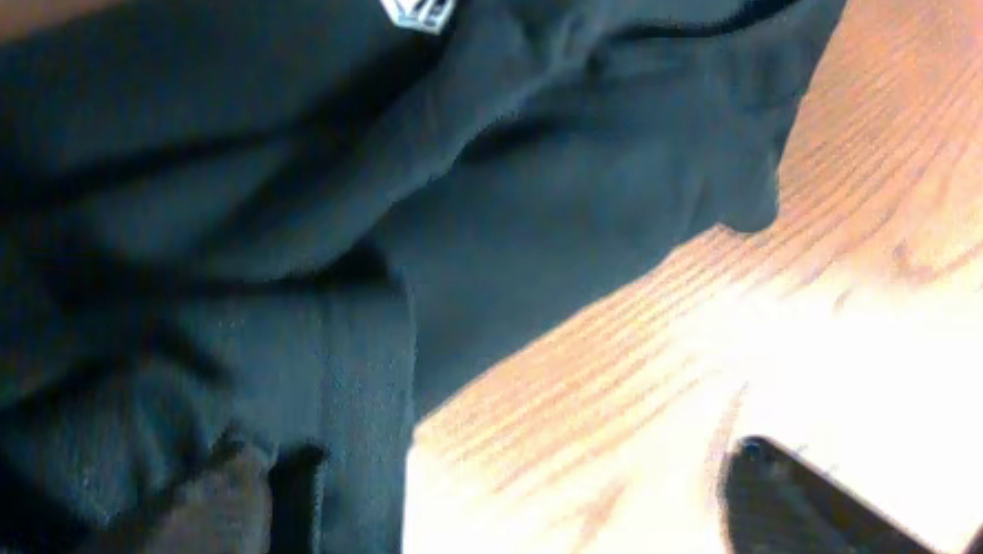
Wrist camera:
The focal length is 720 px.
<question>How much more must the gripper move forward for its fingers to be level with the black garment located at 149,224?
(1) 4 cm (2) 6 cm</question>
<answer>2</answer>
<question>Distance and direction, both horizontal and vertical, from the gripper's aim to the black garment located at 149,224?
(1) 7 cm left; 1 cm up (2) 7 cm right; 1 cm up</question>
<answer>1</answer>
